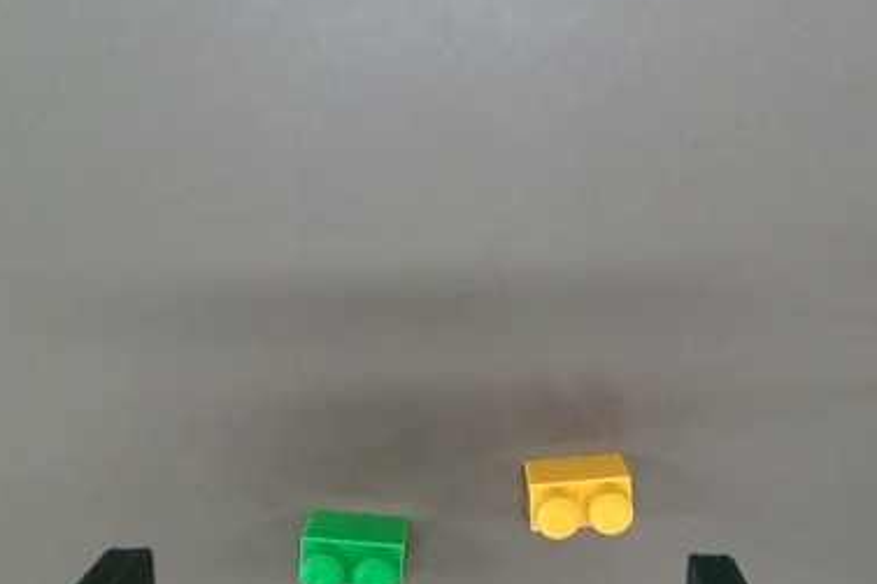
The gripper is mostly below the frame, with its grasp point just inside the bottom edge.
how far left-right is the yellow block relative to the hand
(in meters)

right by 0.066

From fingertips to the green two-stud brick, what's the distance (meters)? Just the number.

0.404

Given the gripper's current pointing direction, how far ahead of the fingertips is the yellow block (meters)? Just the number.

0.369

